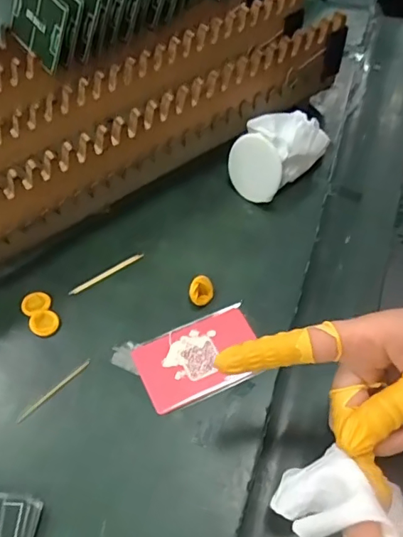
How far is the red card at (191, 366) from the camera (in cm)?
35.5
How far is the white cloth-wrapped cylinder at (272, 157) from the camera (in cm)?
41.7
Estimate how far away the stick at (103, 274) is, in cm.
39.0
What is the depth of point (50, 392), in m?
0.342
